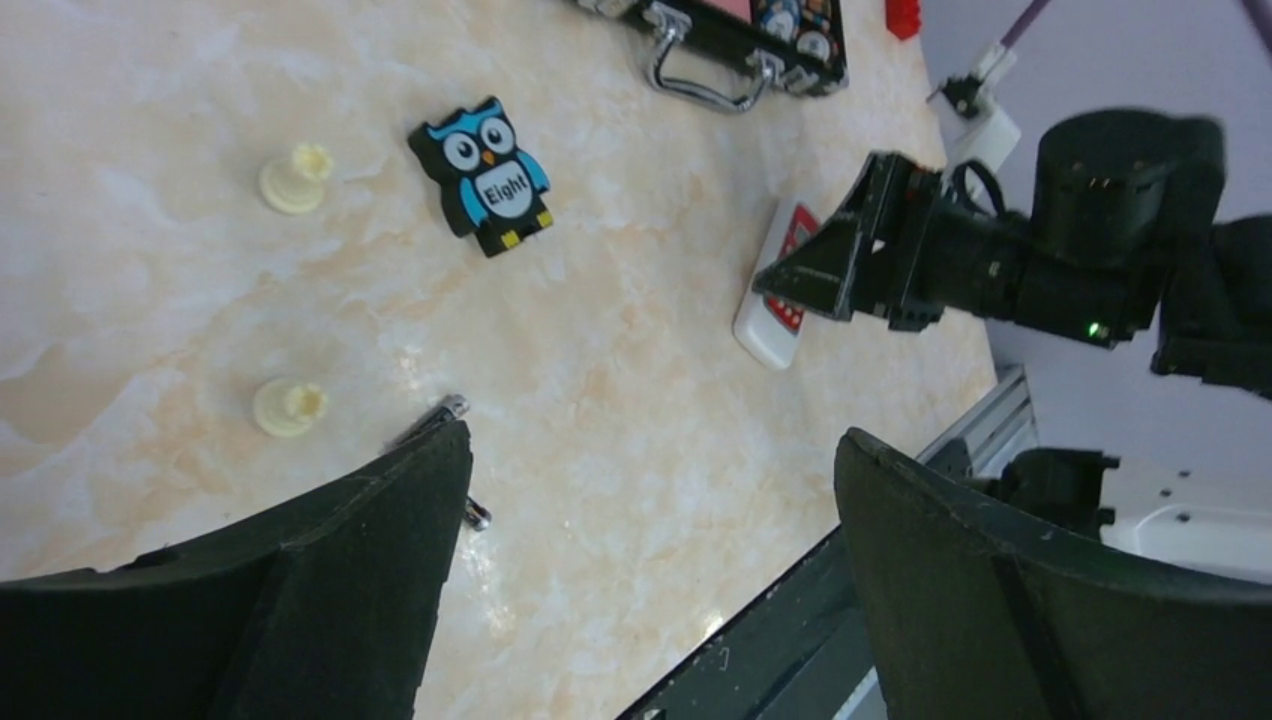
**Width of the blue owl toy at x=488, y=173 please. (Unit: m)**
Roughly 0.051 metres

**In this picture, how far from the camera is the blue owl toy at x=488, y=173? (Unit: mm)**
Roughly 316 millimetres

